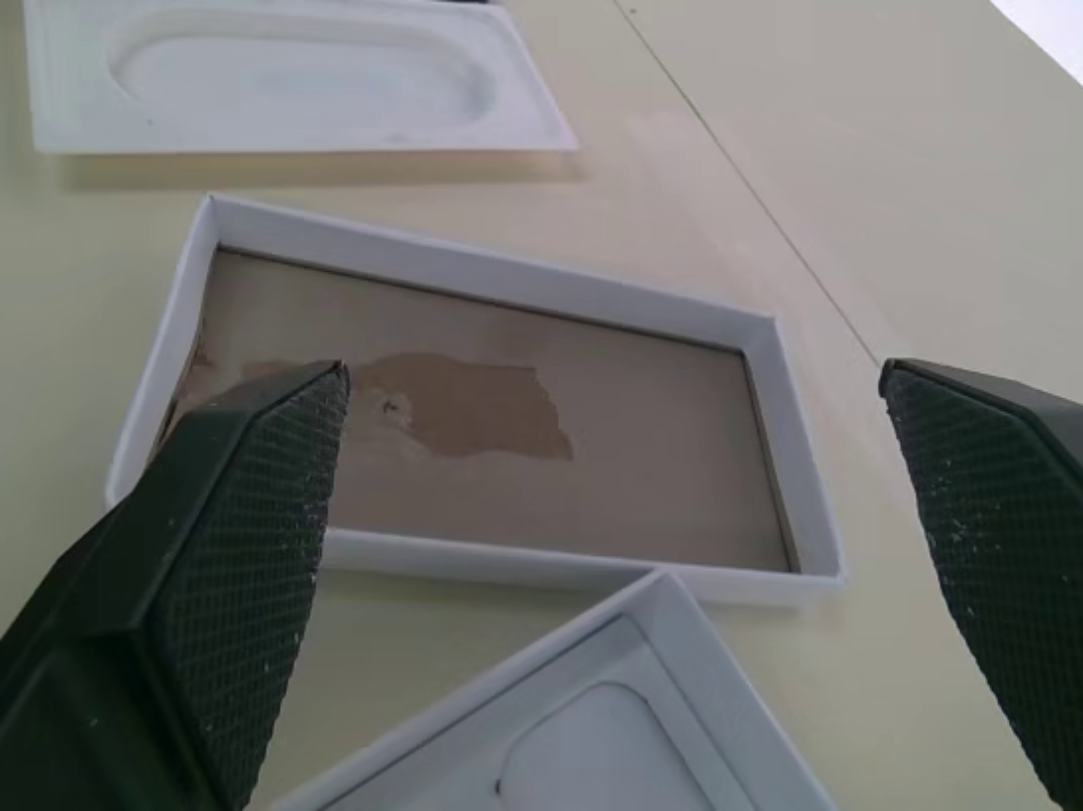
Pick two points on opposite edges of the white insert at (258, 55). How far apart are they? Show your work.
True size ~ 18.7 cm
Endpoints: (28, 55), (529, 55)
Size in pixels = 529 - 28 = 501 px
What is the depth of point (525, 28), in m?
0.359
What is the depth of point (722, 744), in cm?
18.2
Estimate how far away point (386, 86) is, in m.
0.299
